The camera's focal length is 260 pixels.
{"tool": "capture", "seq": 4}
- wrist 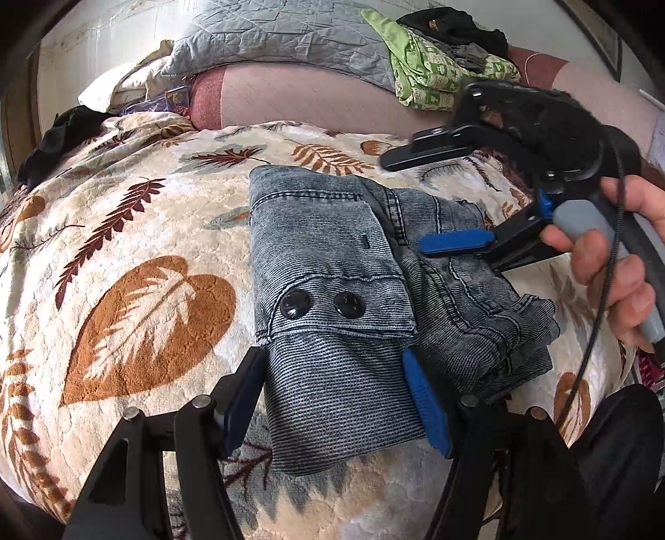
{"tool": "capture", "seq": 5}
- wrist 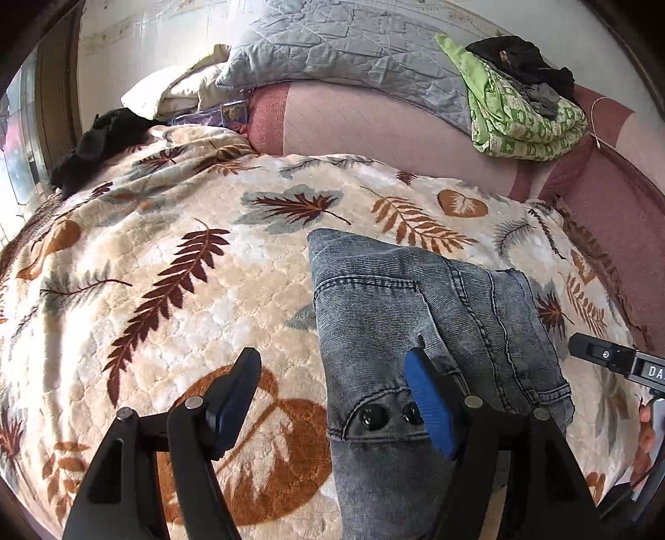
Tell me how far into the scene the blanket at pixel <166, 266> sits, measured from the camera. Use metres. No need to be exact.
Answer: about 0.23 metres
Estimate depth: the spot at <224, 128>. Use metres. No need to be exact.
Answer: about 0.47 metres
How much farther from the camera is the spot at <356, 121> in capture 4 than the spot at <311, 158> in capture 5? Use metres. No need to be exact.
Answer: 0.09 metres
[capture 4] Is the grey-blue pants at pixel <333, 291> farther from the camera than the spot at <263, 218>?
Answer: no
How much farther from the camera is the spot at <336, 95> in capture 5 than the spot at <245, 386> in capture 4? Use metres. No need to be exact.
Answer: 0.37 metres
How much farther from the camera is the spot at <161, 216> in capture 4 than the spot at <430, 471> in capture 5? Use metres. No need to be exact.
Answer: 0.13 metres
